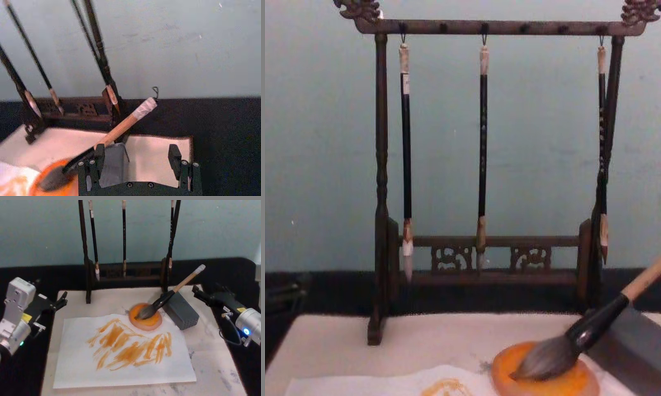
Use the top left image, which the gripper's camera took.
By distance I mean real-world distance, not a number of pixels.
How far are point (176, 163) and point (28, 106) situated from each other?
382mm

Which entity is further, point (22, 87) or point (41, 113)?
point (41, 113)

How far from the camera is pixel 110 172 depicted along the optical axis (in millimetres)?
234

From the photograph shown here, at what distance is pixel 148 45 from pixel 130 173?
28.6cm

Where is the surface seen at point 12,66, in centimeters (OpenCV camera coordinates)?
(-25.3, -6.8, 34.3)

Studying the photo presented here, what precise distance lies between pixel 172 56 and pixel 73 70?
310mm

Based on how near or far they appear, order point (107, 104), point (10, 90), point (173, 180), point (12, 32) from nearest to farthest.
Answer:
1. point (173, 180)
2. point (107, 104)
3. point (12, 32)
4. point (10, 90)

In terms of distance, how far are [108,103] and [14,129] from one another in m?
0.382

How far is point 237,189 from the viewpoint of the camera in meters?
0.220

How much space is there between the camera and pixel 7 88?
69.3 cm

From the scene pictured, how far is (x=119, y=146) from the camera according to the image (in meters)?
0.272

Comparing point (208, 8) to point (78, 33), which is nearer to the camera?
point (208, 8)

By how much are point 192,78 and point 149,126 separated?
6.43 inches

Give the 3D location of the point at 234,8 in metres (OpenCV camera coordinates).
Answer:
(0.197, -0.169, 0.299)

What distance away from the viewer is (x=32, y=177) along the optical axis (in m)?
0.308

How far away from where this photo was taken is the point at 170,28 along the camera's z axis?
354 mm

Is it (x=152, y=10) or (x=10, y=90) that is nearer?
(x=152, y=10)

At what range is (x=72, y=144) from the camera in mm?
375

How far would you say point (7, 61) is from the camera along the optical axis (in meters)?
0.336

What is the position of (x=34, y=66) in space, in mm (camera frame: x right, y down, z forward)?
(-336, -111, 563)

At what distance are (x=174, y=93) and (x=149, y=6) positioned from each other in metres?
0.223

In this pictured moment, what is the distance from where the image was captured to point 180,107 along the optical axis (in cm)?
39.9

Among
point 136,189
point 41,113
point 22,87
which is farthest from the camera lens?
point 41,113
